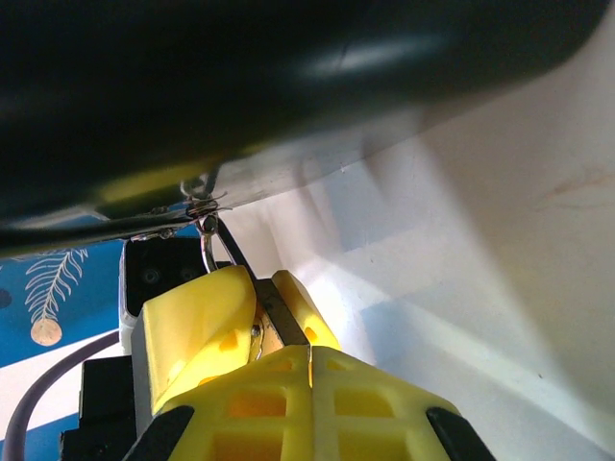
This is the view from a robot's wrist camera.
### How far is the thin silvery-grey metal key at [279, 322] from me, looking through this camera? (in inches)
Close to 3.9in.

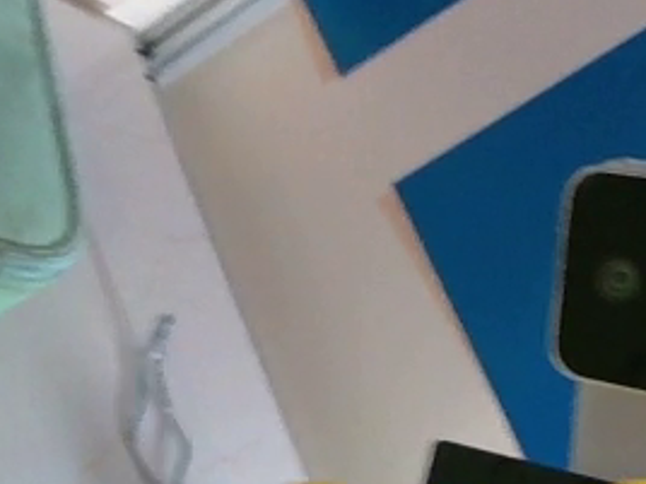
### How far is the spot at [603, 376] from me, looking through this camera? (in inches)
Close to 7.1in.

